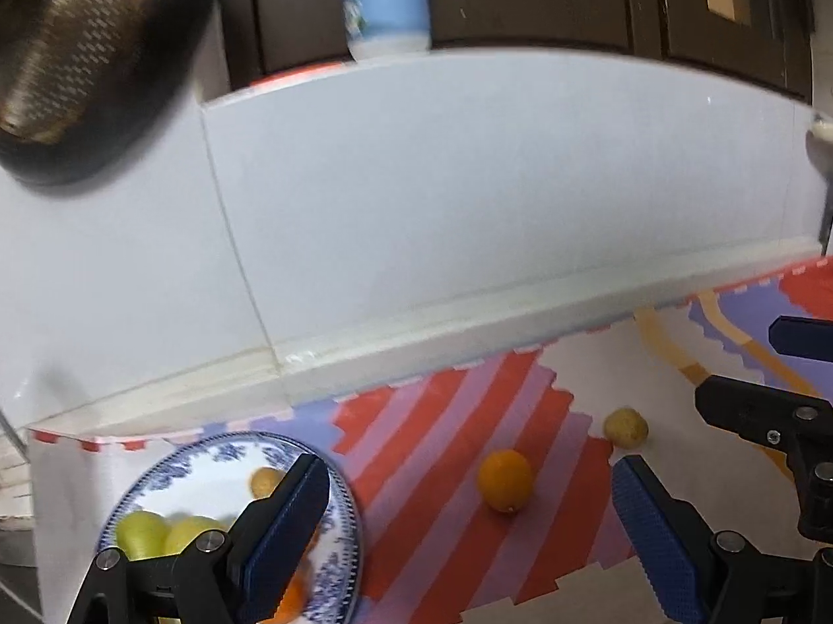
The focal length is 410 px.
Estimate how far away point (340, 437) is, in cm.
28.9
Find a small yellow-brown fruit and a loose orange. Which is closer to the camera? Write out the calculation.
Small yellow-brown fruit: pixel (626, 426), depth ≈ 24.7 cm
Loose orange: pixel (505, 481), depth ≈ 21.8 cm
Depths: 21.8 < 24.7
Closer to the camera: loose orange
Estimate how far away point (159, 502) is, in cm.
22.9
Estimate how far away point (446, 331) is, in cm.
31.8
